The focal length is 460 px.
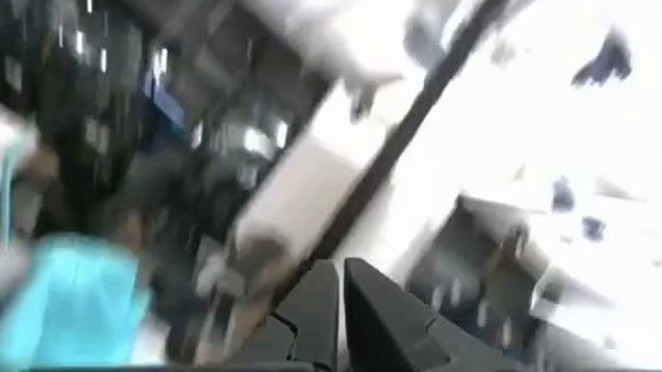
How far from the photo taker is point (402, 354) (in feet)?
0.210

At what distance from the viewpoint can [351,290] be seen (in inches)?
3.58

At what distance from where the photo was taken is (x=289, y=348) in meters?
0.063

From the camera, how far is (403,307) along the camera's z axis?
78 millimetres

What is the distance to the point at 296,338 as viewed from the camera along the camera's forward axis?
0.066 meters

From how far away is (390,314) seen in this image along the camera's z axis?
0.076m

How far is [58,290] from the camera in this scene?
0.342 metres
